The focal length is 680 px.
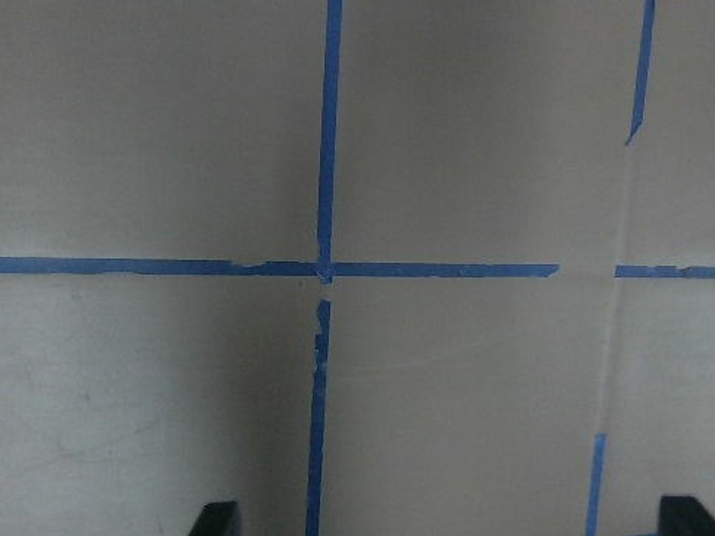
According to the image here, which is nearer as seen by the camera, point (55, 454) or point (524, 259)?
point (55, 454)

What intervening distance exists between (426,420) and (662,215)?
253 mm

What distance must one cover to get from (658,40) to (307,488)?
0.43m

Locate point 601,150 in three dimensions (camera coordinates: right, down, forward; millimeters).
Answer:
(188, -91, 518)

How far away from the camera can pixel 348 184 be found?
47.2 centimetres

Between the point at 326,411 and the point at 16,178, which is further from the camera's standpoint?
the point at 326,411

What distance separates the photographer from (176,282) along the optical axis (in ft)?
1.49

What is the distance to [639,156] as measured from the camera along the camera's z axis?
528 millimetres

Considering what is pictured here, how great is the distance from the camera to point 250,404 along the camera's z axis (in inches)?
18.79

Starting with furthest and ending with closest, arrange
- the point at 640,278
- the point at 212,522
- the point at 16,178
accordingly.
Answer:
the point at 640,278 → the point at 16,178 → the point at 212,522

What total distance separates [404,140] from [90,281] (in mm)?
228

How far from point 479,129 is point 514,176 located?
0.148 feet

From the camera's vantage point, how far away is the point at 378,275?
48.7 centimetres

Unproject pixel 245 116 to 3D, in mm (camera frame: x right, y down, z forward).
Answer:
(-73, -99, 449)

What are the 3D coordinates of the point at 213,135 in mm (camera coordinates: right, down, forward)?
(-93, -85, 446)

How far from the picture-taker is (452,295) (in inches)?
19.85

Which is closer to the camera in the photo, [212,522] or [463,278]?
[212,522]

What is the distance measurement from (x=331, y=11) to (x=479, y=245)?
0.20 m

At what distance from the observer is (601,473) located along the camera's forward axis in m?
0.56

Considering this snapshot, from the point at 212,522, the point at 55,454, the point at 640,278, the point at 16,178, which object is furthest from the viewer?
the point at 640,278

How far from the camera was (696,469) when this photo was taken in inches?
23.11

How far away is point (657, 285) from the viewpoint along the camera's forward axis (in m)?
0.55

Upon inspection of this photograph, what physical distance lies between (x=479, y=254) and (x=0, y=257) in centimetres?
31.7
